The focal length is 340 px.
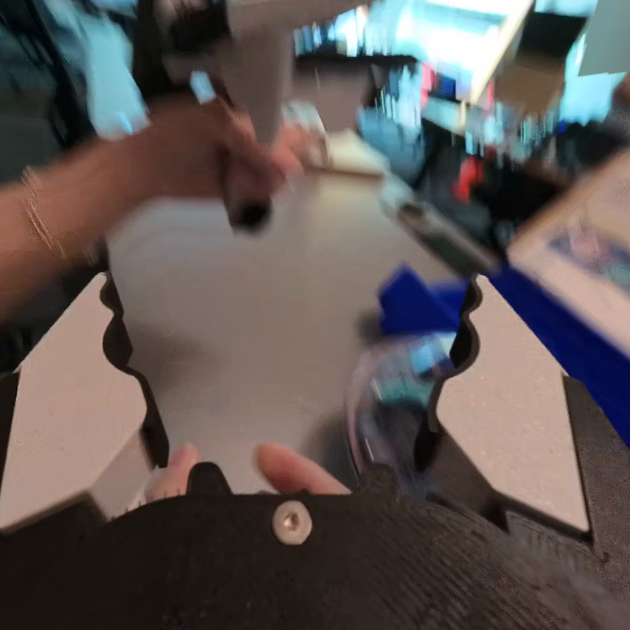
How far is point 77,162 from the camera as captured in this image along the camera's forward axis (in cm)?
22.3

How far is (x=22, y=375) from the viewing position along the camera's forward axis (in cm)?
7.4

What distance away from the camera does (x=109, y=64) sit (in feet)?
3.076

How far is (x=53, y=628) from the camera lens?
0.041 metres

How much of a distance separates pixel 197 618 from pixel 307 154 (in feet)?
2.914

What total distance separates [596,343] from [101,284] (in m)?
0.528

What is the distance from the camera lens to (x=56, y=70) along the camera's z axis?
0.932 m

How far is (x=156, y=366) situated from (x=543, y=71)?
2.155 m

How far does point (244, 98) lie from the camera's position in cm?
15.3

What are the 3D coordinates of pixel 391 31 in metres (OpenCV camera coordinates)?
(1.056, -4.049, 4.530)

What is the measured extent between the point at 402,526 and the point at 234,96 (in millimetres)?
184

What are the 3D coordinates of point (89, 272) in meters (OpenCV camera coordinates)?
(-0.289, -0.056, 0.402)

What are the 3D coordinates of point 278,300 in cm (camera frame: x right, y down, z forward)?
(-5.1, -2.2, 43.9)

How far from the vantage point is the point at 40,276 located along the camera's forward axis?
0.244 metres

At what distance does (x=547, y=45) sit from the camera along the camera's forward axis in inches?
60.75

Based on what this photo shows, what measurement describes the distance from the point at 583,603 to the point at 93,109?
0.983m

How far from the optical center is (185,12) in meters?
0.135

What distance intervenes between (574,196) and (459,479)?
59.1 cm
